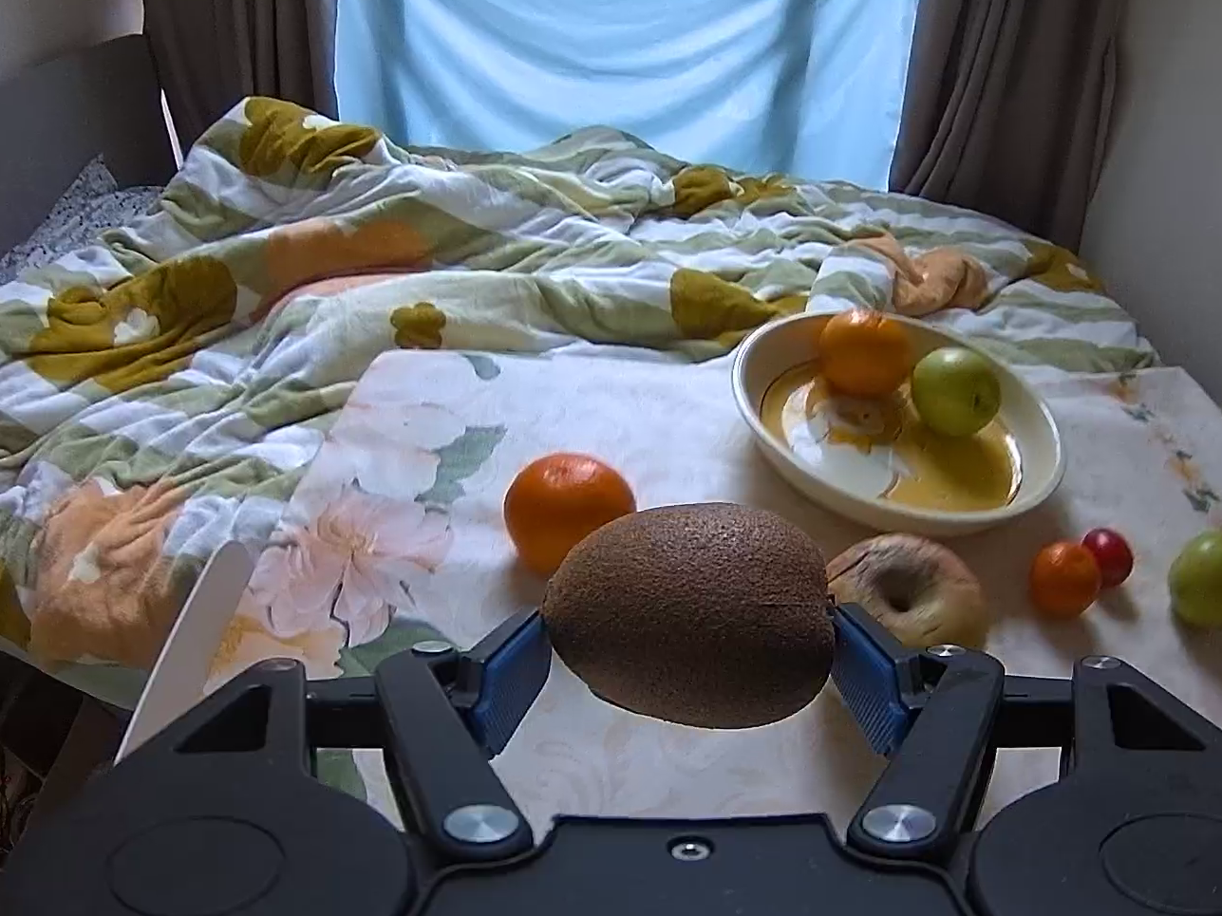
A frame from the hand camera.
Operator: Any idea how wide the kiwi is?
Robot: Just about 5.4 centimeters.
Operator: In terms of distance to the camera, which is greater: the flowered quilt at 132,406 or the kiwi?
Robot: The flowered quilt, I'd say.
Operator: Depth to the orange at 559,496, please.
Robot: The depth is 29.3 centimeters.
